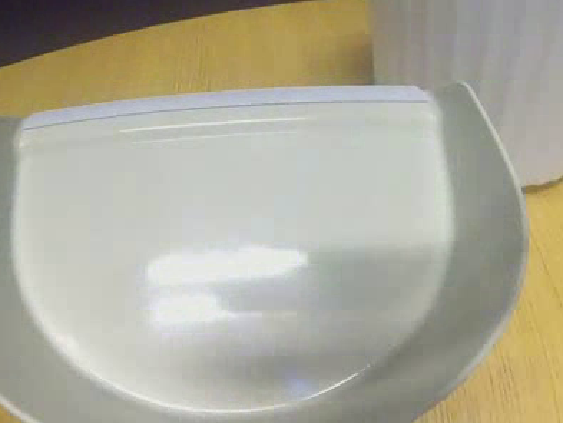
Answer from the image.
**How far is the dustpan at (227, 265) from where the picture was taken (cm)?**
16.6 centimetres

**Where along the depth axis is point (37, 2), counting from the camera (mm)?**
459 millimetres

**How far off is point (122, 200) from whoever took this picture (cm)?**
17.2 centimetres

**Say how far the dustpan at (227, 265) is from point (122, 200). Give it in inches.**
1.9 inches

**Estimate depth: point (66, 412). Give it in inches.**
4.6 inches

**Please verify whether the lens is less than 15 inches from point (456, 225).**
yes

